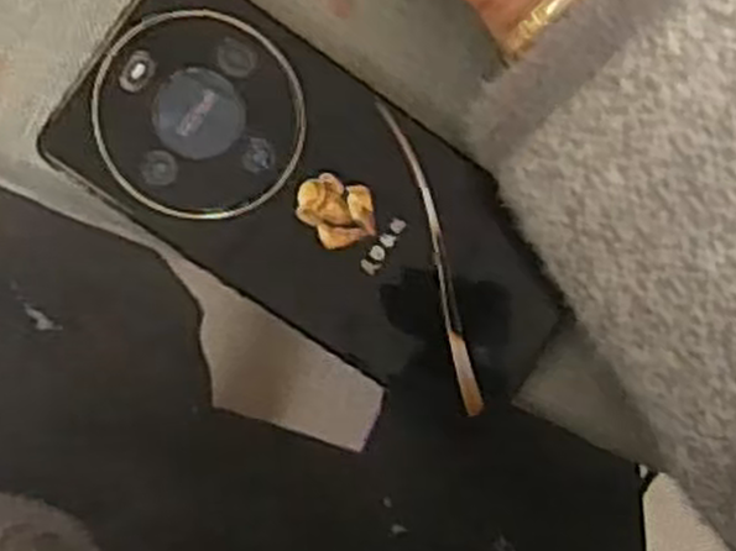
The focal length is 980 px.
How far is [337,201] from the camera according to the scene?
0.319 metres

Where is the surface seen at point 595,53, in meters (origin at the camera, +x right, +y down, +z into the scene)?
(0.064, -0.061, 0.275)

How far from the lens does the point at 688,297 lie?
273 millimetres

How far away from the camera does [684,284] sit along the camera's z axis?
27.3cm

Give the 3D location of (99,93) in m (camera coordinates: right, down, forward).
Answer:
(-0.078, -0.053, 0.322)

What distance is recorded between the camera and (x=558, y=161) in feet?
0.931

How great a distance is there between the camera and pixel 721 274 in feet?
0.875

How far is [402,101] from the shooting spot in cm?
33.4

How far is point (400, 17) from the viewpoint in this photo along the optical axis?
0.339 m

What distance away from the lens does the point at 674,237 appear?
0.274 meters

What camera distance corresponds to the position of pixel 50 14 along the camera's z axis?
13.21 inches

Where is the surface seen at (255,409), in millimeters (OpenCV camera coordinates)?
(-68, 86, 635)
